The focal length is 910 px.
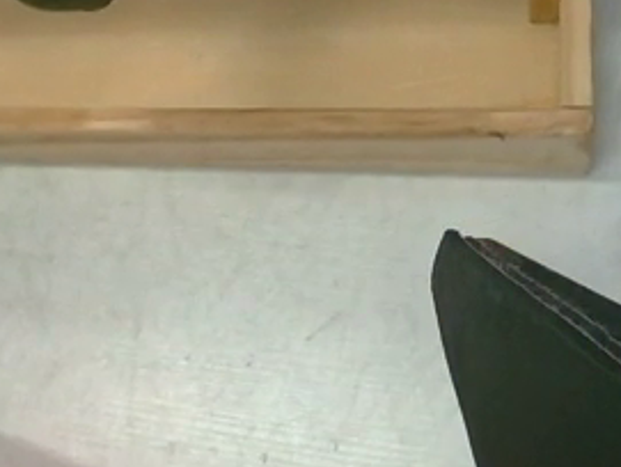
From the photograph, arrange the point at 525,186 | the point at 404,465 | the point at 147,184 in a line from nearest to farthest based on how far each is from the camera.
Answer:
the point at 404,465
the point at 525,186
the point at 147,184

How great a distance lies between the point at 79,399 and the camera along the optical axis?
0.53 metres

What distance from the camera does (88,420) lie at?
524mm

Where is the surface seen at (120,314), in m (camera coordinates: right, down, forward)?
(-0.115, 0.049, 0.542)

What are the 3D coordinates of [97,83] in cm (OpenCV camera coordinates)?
(-14.5, -10.2, 59.6)

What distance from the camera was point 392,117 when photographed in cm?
49.3

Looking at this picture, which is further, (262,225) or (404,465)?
(262,225)

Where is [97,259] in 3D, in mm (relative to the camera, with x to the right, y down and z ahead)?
(-133, 17, 558)

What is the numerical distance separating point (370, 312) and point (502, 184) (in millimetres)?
104

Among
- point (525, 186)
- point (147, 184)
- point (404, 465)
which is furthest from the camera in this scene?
point (147, 184)

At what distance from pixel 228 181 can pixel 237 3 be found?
12.9cm

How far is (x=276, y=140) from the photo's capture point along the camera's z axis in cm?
51.6

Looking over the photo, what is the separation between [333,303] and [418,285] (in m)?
0.05

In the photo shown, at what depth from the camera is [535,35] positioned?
1.788 feet

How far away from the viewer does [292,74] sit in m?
0.57

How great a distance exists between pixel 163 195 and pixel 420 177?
158mm

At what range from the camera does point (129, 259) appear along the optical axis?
1.817ft

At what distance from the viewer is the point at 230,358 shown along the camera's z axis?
52.1 centimetres

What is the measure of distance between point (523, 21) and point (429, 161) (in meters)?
0.11

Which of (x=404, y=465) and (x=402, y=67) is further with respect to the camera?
(x=402, y=67)

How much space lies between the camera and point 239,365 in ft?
1.70

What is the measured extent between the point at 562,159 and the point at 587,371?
0.41 meters
